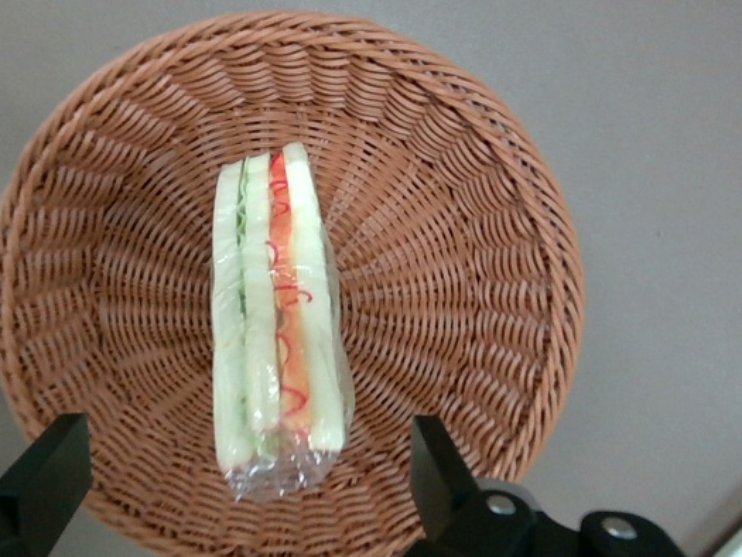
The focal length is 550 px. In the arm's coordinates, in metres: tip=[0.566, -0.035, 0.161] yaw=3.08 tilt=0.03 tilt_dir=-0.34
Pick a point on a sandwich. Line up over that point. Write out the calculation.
Sandwich: at (272, 331)
Going straight down, the gripper lands at: (265, 368)
Gap right in the picture ≈ 0.002 m
Gap up in the picture ≈ 0.011 m
Picture right, in the arm's axes = (cos(yaw), sin(yaw)) = (cos(3.08), sin(3.08)) = (-0.998, 0.062)
Picture up, in the arm's axes = (-sin(yaw), cos(yaw)) = (-0.062, -0.998)
Move = gap right × picture right + gap up × picture up = 0.002 × (-0.998, 0.062) + 0.011 × (-0.062, -0.998) = (-0.003, -0.011) m
Target = tip + move = (0.566, -0.035) + (-0.003, -0.011) = (0.563, -0.046) m
Length of the move = √((-0.003)² + (-0.011)²) = 0.011 m
Already lined up (within 0.02 m)? 0.011 < 0.02, so yes
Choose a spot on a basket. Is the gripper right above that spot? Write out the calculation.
Basket: at (109, 211)
Going straight down, the gripper lands at: (265, 368)
Gap right in the picture ≈ -0.094 m
Gap up in the picture ≈ 0.050 m
Picture right, in the arm's axes = (cos(yaw), sin(yaw)) = (cos(3.08), sin(3.08)) = (-0.998, 0.062)
Picture up, in the arm's axes = (-sin(yaw), cos(yaw)) = (-0.062, -0.998)
Move = gap right × picture right + gap up × picture up = -0.094 × (-0.998, 0.062) + 0.050 × (-0.062, -0.998) = (0.091, -0.056) m
Target = tip + move = (0.566, -0.035) + (0.091, -0.056) = (0.657, -0.091) m
Length of the move = √(0.091² + (-0.056)²) = 0.107 m
Lined up (within 0.02 m)? 0.107 ≥ 0.02, so no
